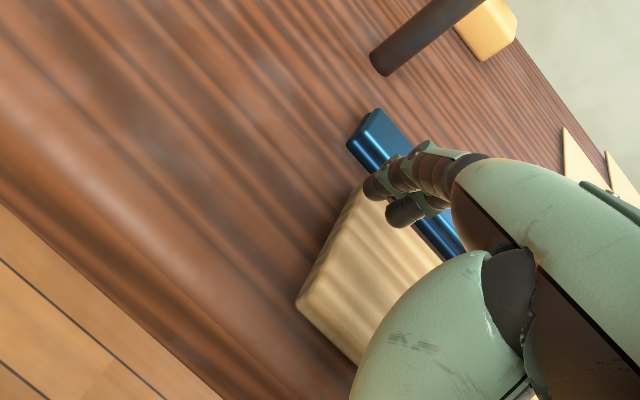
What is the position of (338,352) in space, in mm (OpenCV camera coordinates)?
(7, 59, 189)

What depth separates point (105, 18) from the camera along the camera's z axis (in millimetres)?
183

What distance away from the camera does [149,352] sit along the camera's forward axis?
949 mm

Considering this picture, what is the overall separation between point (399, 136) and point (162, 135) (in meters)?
0.14

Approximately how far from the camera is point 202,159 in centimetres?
18.5

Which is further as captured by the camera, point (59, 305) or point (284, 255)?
point (59, 305)

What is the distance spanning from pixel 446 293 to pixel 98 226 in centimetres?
12.1

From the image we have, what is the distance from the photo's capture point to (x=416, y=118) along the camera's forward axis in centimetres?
32.6

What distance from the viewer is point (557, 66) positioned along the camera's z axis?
259.1 cm

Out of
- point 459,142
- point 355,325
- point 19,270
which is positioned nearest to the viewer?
point 355,325

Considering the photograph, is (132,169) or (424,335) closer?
(424,335)

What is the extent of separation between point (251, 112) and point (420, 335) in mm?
158

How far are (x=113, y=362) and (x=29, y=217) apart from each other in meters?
0.84

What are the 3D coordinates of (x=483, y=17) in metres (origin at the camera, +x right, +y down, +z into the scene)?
(0.149, -0.166, 0.442)

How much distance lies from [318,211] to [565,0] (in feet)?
8.84

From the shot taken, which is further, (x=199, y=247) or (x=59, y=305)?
(x=59, y=305)

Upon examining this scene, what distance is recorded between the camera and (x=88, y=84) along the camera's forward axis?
0.17 meters

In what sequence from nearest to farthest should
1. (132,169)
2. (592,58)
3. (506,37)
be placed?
(132,169), (506,37), (592,58)

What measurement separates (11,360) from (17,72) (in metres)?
0.82

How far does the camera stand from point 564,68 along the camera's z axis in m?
2.58

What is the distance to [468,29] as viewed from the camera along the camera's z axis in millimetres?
452

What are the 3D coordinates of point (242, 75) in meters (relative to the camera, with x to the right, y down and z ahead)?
(-0.035, -0.057, 0.222)

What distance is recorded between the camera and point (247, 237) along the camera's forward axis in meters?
0.18
